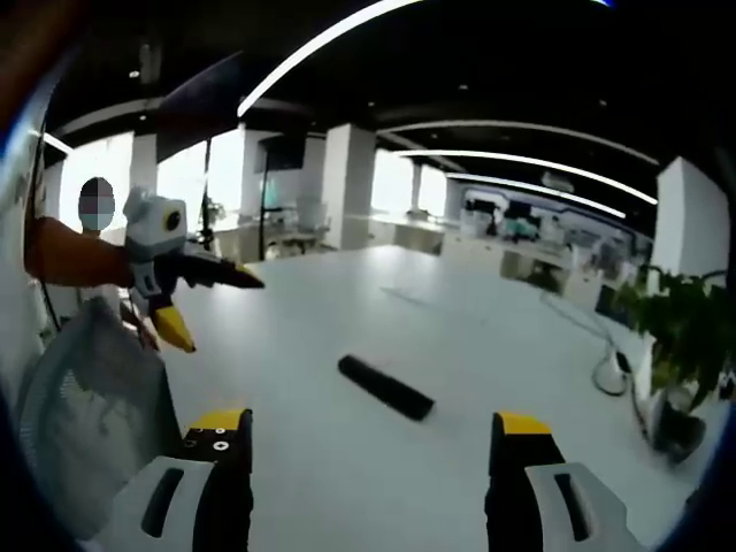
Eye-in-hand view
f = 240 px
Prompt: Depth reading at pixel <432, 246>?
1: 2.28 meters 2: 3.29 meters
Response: 2

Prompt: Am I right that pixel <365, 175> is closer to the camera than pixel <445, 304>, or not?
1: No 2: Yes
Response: 1

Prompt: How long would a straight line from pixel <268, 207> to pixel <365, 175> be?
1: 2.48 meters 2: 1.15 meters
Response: 1

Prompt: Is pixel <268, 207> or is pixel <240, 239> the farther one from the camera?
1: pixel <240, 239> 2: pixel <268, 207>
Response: 1

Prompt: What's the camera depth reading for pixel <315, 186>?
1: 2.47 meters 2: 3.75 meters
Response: 2

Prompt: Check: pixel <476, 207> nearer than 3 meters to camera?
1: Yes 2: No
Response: 2

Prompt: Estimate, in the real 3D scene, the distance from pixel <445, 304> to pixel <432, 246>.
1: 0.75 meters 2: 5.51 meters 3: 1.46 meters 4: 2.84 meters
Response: 4

